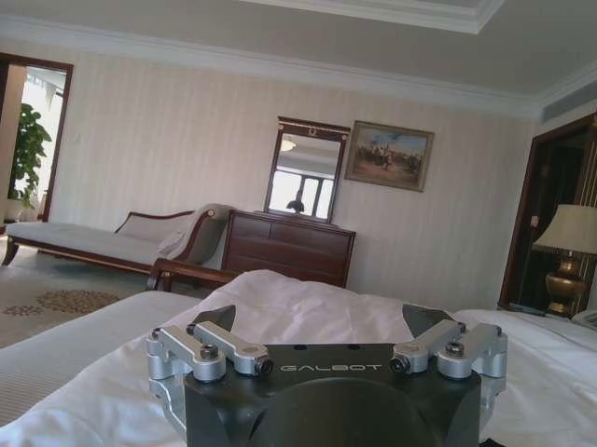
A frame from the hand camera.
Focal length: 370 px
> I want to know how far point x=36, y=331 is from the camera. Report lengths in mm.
2025 millimetres
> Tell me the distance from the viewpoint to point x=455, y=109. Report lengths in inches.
137.7 inches
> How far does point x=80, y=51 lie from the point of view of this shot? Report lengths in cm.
369.9 centimetres
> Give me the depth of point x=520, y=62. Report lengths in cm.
287.6 centimetres
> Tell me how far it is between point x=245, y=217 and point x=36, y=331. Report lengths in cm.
168.3 centimetres
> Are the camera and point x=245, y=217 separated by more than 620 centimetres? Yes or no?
No
